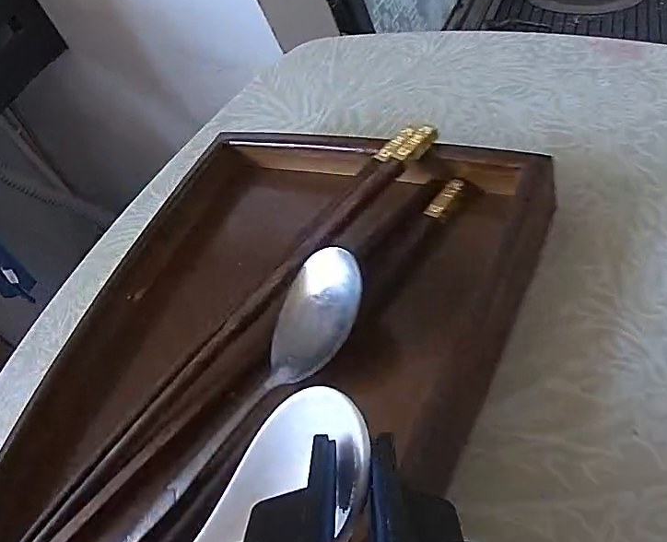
Input: how far pixel (311, 329) from pixel (120, 519)
(in cm)
Output: About 11 centimeters, straight-line.
Input: For this image, is the camera closer to pixel (30, 13) or not, when compared with pixel (120, 519)?
Output: no
Input: Work out how far pixel (10, 35) is from the camera's viewpoint. (in cm)
Output: Somewhere near 72 centimeters.
Input: What distance separates pixel (311, 329) from the camera in cm?
Output: Close to 19 centimeters.
